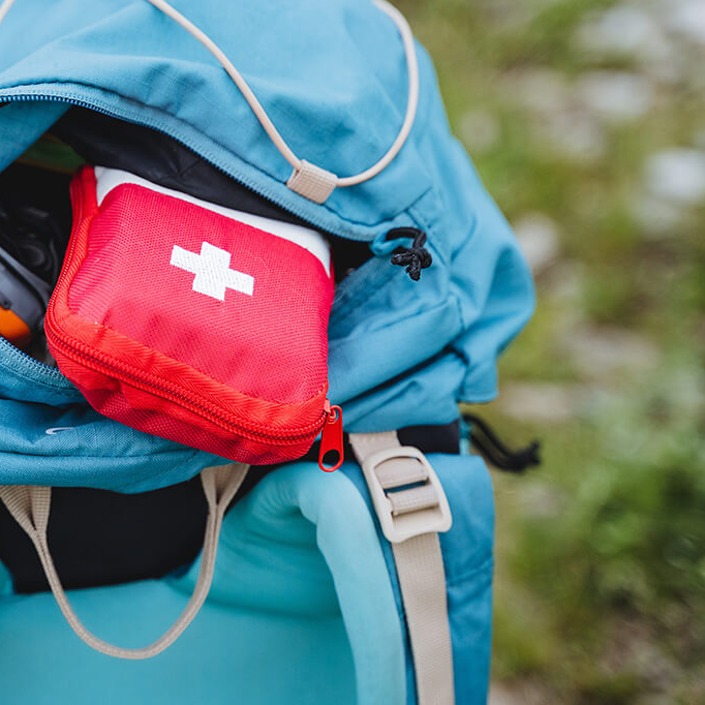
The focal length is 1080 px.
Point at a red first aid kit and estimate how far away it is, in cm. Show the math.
Position in the image: (193, 320)
Edge pixels: (71, 212), (334, 429)
Span in the image = √((334 − 71)² + (429 − 212)²) = 341 px
Real span ≈ 14.2 cm
Depth = focal length × real span ÷ span in the image = 1080 × 14.2 ÷ 341 = 45.0 cm
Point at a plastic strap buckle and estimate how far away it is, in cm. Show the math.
Position in the image: (407, 493)
Edge pixels: (379, 450), (430, 531)
Span in the image = √((430 − 379)² + (531 − 450)²) = 96 px
Real span ≈ 4.6 cm
Depth = focal length × real span ÷ span in the image = 1080 × 4.6 ÷ 96 = 51.8 cm
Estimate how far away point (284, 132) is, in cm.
50.7
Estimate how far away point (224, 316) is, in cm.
45.2
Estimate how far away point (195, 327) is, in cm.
44.4
